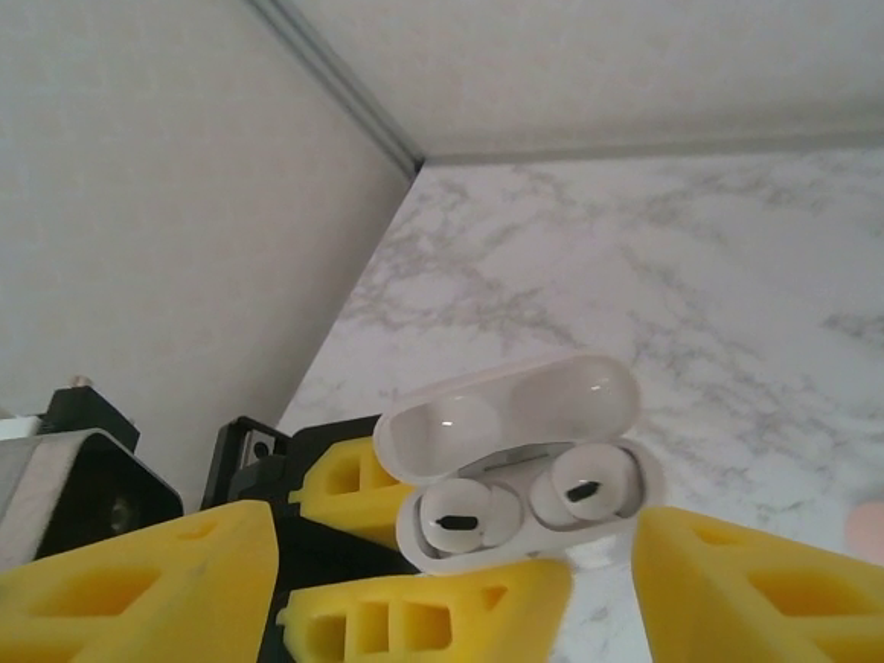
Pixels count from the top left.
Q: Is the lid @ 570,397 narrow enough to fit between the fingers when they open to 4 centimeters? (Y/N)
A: Y
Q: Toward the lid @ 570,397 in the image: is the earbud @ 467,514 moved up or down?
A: up
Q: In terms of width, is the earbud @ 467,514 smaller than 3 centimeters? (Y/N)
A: Y
